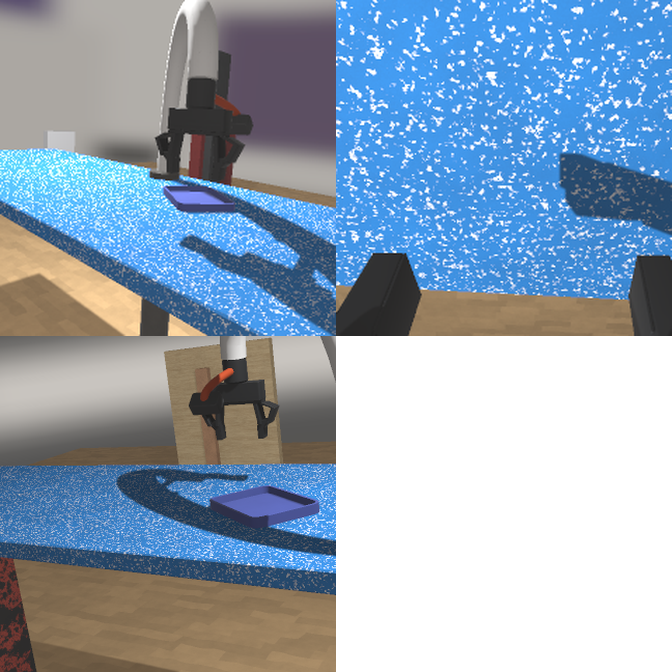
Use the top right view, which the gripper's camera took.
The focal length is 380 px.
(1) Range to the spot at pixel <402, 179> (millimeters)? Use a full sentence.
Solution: From the viewpoint of this photo, the spot at pixel <402, 179> is 224 millimeters away.
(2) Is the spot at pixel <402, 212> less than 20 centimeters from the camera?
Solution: No
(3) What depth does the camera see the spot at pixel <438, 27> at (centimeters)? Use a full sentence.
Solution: The estimated depth of the spot at pixel <438, 27> from the camera is 16.3 centimeters.
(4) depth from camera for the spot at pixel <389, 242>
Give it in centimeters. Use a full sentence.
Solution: The spot at pixel <389, 242> sits 26.3 centimeters from the camera.
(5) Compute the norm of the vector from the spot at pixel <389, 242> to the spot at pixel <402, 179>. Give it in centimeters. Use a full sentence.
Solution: The 3D distance between the spot at pixel <389, 242> and the spot at pixel <402, 179> comes to 6.0 centimeters.
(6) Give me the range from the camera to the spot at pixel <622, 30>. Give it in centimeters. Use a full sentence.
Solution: In this image, the depth of the spot at pixel <622, 30> is roughly 15.3 centimeters.
